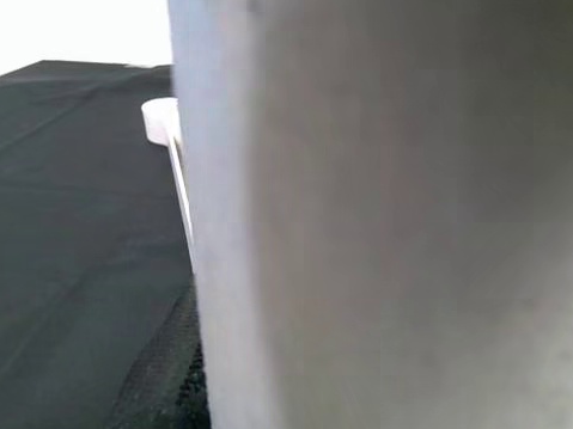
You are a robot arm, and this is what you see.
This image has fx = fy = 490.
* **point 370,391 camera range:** 6 cm
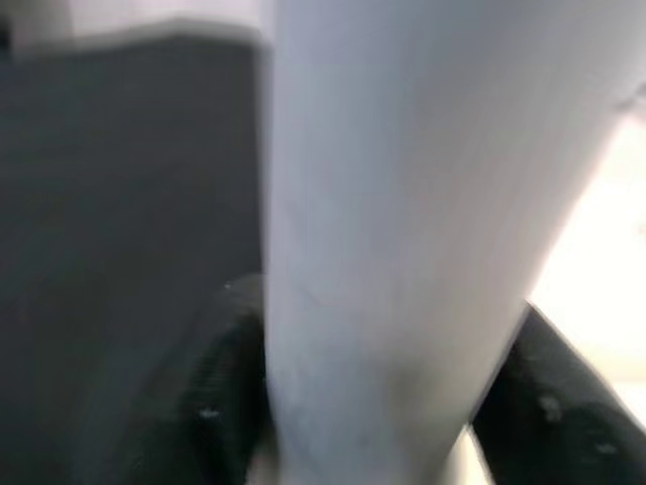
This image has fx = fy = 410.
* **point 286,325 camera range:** 6 cm
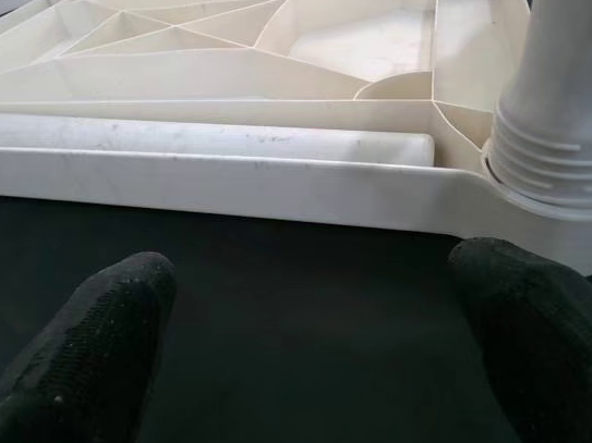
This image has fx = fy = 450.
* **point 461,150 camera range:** 15 cm
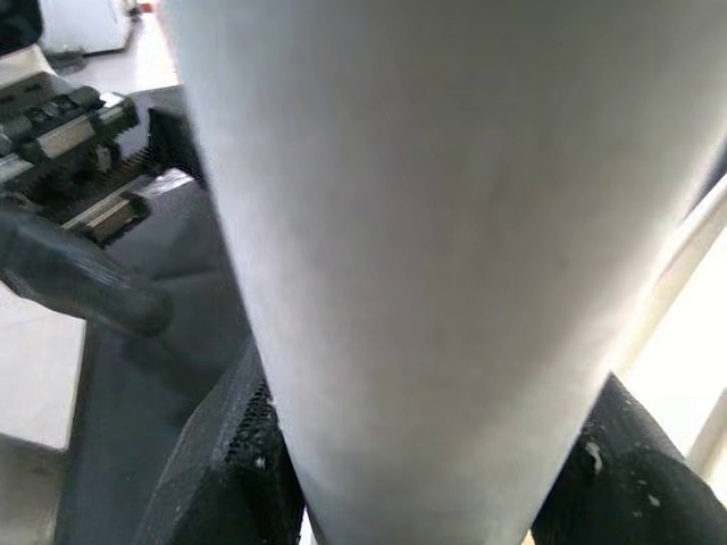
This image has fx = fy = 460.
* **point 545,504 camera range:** 7 cm
